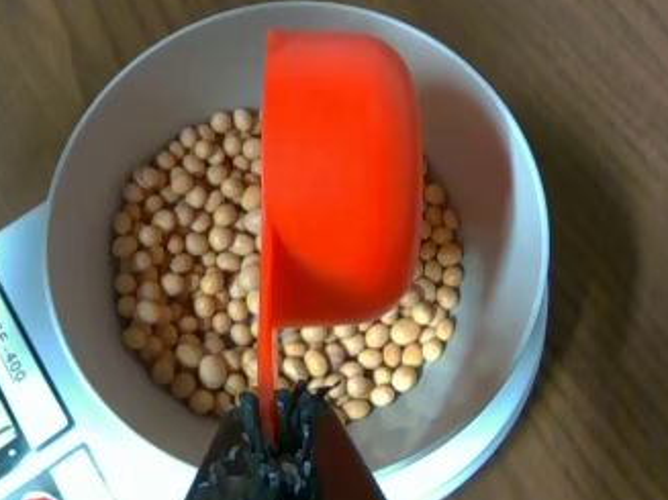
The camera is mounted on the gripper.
Judging by eye, the spot at pixel (17,35) is 0.265 meters from the camera.
Measured from the camera, the closer of the spot at pixel (395,150) and the spot at pixel (94,335) is the spot at pixel (395,150).
The distance between the lens and the spot at pixel (113,382) is 0.157 meters.
